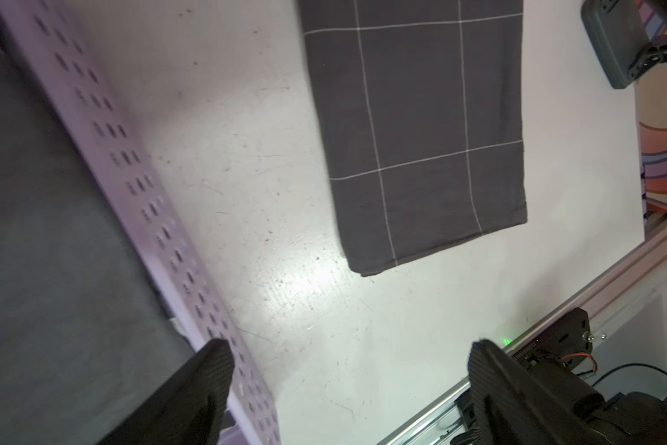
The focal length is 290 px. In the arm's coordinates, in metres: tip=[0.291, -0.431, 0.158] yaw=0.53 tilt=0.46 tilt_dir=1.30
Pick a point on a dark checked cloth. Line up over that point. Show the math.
Dark checked cloth: pixel (412, 11)
Going straight down, the gripper lands at: (288, 236)
Offset right in the picture ≈ 0.101 m
Offset up in the picture ≈ 0.162 m
Picture right, in the arm's axes = (cos(yaw), sin(yaw)) = (cos(0.53), sin(0.53)) = (0.863, 0.506)
Picture up, in the arm's axes = (-sin(yaw), cos(yaw)) = (-0.506, 0.863)
Move = offset right × picture right + offset up × picture up = 0.101 × (0.863, 0.506) + 0.162 × (-0.506, 0.863) = (0.005, 0.191) m
Target = tip + move = (0.291, -0.431) + (0.005, 0.191) = (0.296, -0.240) m
Distance to move = √(0.005² + 0.191²) = 0.191 m
Lined up to begin with (within 0.02 m)? 0.191 ≥ 0.02, so no
